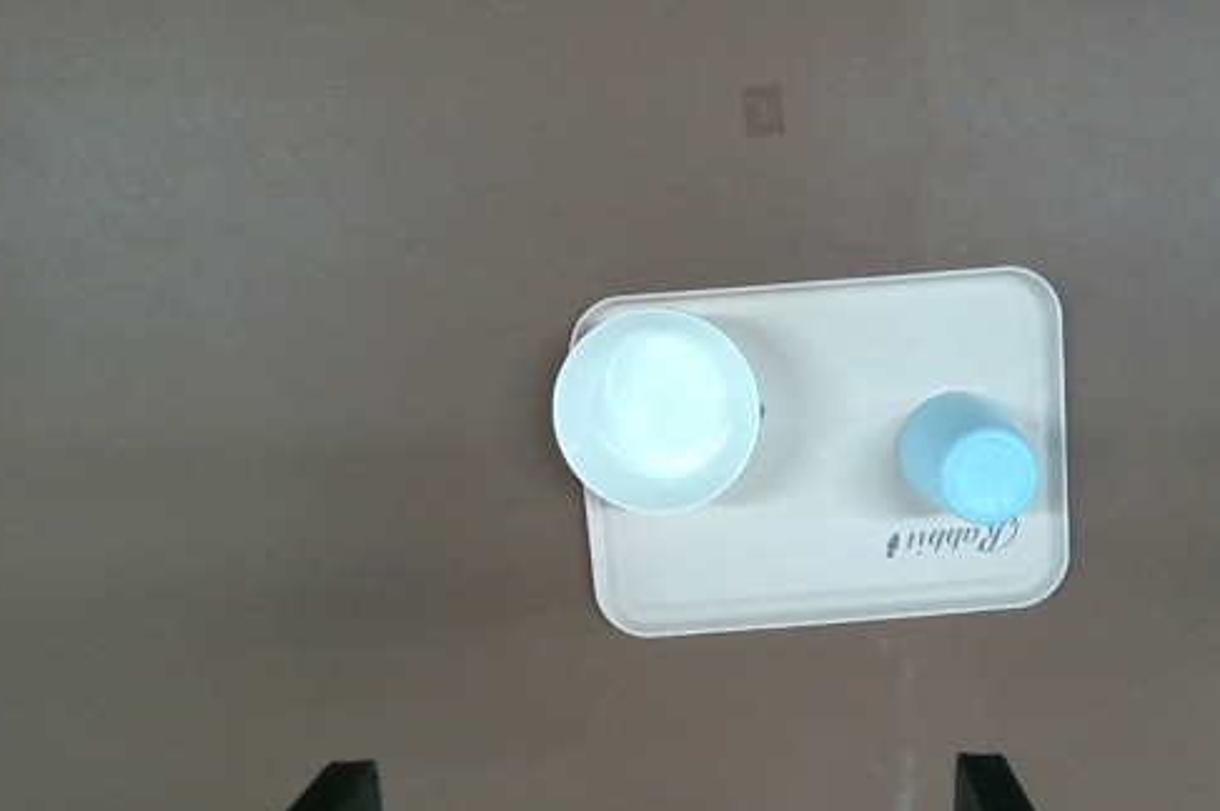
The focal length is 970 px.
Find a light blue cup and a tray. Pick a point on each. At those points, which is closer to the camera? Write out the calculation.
Light blue cup: pixel (968, 461), depth ≈ 53.0 cm
Tray: pixel (817, 536), depth ≈ 62.5 cm
Compare the depths: 53.0 < 62.5
Closer to the camera: light blue cup
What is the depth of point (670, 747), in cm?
64.2
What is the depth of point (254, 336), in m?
0.601
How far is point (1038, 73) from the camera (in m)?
0.586
